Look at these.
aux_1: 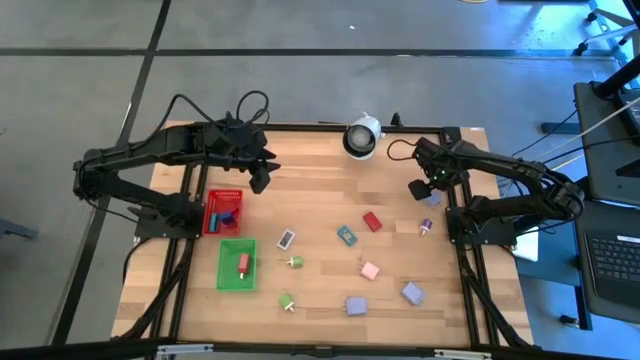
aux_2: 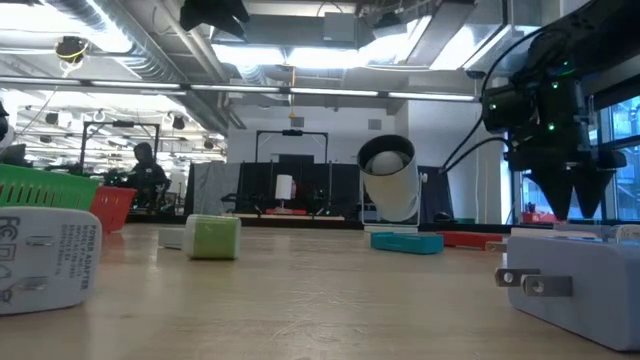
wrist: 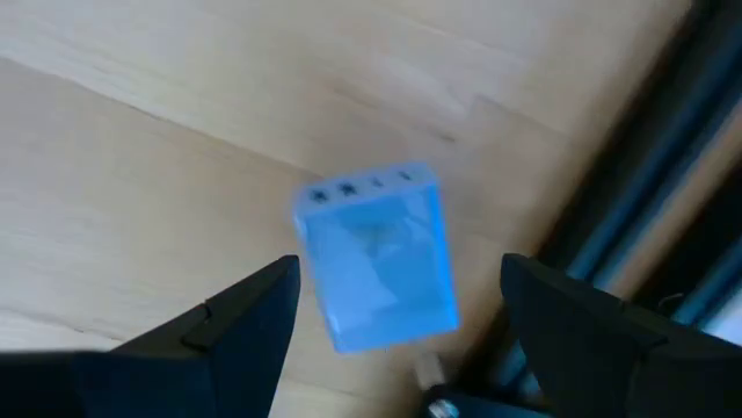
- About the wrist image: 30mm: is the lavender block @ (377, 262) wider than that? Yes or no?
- Yes
